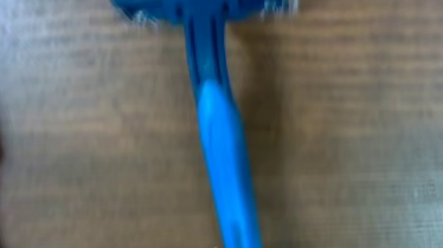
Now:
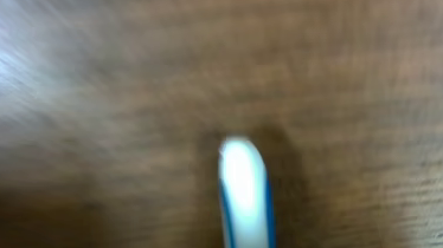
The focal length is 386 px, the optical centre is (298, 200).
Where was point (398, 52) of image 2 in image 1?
out of view
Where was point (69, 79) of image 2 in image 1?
out of view
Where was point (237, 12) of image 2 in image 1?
out of view
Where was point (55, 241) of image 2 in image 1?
out of view
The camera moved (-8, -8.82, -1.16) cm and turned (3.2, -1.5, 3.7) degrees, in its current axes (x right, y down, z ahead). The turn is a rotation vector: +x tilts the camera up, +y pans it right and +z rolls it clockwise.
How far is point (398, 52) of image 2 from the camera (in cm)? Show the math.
Match in image 1: out of view, so can't triangulate
Depth by eye ≈ 7.1 cm
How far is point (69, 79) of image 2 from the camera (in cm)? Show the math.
Match in image 1: out of view, so can't triangulate
Depth by eye ≈ 7.0 cm
